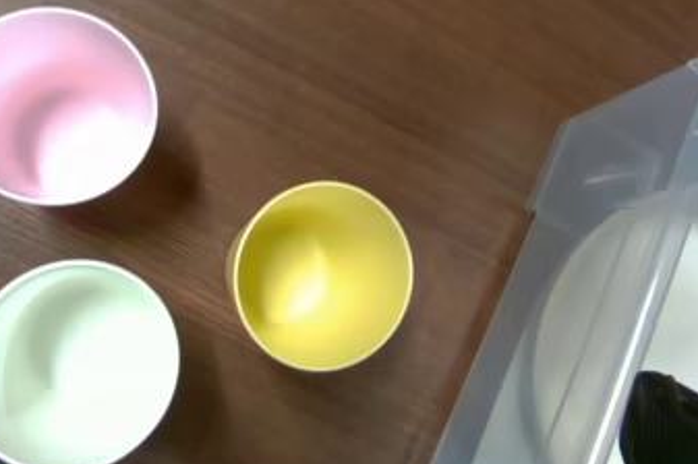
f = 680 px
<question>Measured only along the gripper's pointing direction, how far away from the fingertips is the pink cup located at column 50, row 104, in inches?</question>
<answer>around 9.4 in</answer>
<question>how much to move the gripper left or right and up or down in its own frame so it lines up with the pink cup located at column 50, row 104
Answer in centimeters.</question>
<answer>left by 12.5 cm / down by 4.5 cm</answer>
